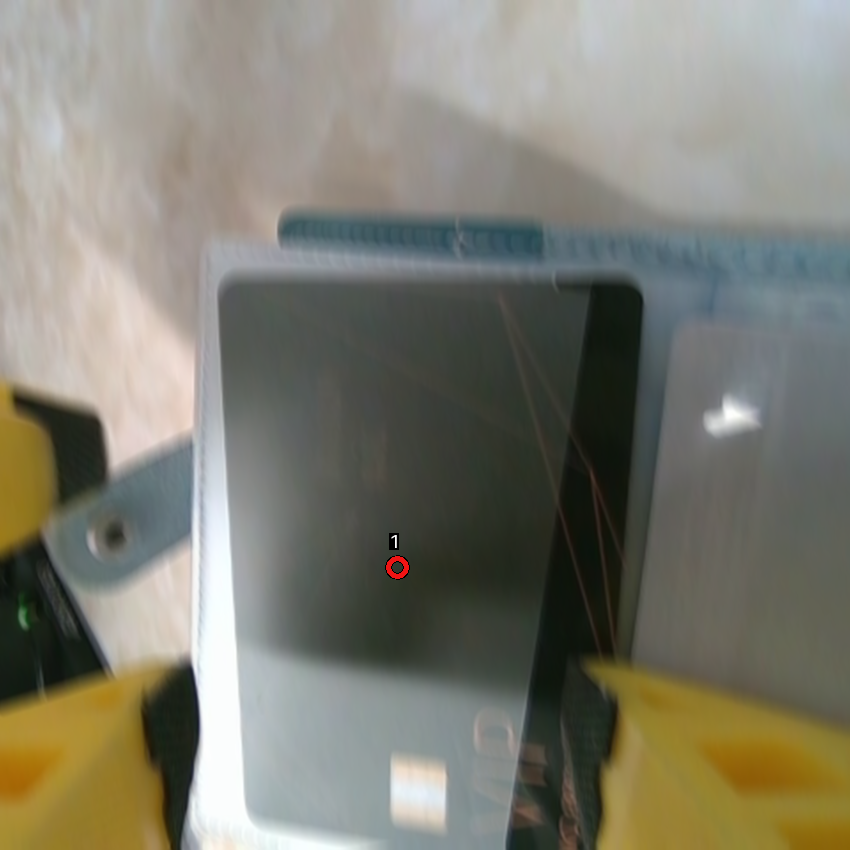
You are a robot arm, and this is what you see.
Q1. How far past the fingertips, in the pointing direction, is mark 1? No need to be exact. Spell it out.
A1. one centimetre

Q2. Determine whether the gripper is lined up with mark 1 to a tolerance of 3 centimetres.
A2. yes

